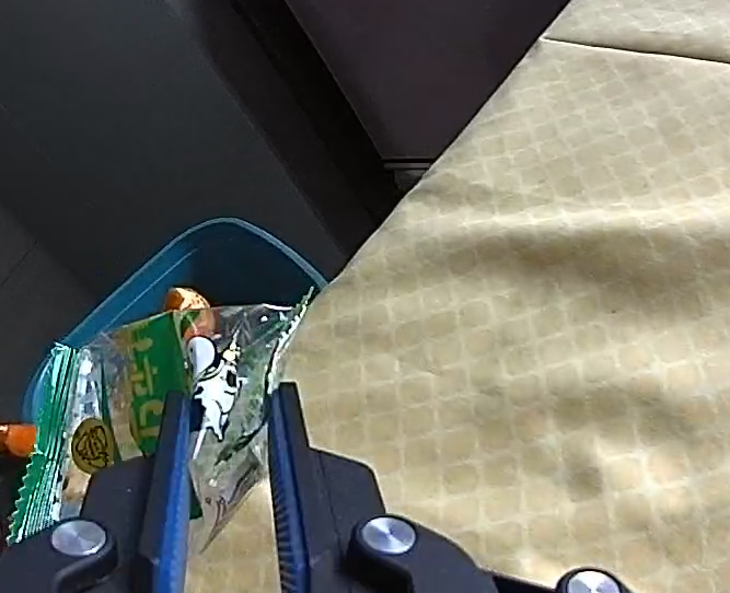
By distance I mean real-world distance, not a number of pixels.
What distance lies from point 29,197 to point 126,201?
0.374 meters

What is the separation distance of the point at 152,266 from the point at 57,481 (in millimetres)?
320

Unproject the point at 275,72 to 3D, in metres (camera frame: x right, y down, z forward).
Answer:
(-0.094, -0.247, 0.710)

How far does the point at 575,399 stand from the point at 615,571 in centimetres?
5.4

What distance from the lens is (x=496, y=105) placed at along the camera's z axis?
11.25 inches

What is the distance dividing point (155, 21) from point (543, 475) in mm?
612

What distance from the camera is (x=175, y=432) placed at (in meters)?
0.102

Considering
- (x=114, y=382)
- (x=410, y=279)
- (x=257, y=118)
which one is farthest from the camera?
(x=257, y=118)

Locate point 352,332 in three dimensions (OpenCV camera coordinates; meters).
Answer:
(-0.004, 0.013, 0.245)

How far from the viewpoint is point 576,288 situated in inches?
8.37

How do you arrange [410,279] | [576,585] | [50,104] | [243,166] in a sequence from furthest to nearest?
[50,104]
[243,166]
[410,279]
[576,585]

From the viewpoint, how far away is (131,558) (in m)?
0.075

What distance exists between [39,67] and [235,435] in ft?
2.816

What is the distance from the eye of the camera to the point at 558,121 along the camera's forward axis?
0.265 metres

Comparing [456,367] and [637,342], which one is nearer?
[637,342]

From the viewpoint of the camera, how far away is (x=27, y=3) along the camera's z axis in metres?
0.681

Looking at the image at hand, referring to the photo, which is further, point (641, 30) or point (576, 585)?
point (641, 30)

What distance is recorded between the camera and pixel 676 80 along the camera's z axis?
0.246m

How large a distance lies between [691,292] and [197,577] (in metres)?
0.178

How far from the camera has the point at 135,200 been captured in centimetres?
100.3

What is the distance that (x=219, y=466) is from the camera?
0.121 m

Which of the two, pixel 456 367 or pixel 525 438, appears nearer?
pixel 525 438

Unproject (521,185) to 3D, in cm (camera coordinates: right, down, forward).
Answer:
(6.1, -4.1, 25.3)
